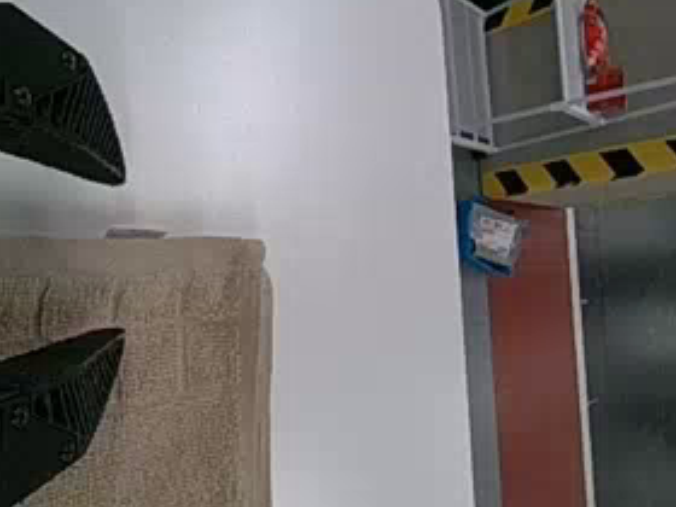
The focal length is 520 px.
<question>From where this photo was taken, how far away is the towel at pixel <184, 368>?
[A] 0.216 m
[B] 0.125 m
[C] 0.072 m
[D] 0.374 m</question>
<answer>A</answer>
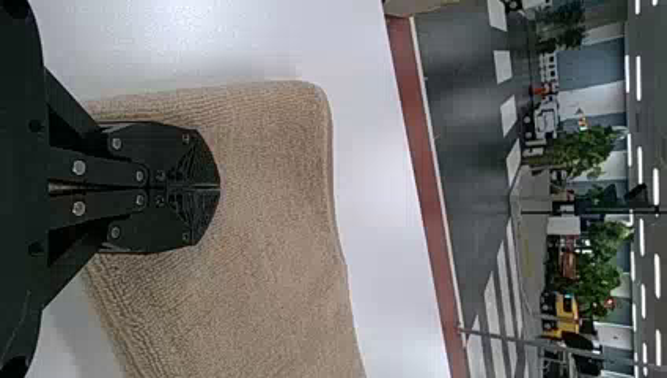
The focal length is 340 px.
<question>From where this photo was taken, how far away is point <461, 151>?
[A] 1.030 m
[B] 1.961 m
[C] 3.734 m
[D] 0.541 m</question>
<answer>C</answer>
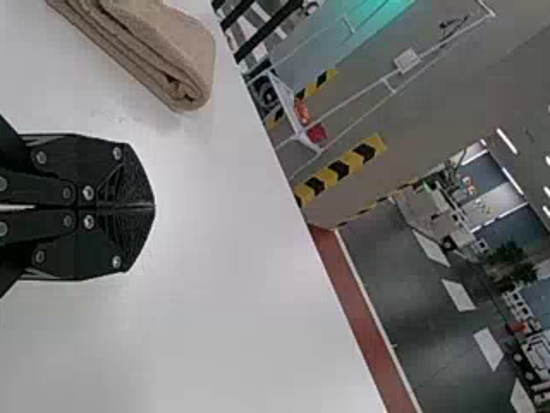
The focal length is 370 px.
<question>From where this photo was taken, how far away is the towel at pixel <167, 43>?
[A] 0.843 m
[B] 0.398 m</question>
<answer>B</answer>
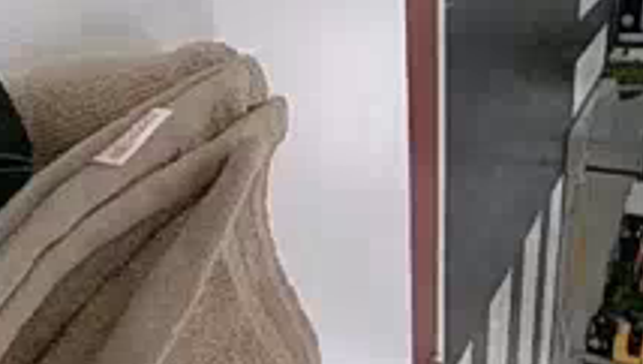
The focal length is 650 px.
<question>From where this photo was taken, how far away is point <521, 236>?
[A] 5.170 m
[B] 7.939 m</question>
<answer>A</answer>
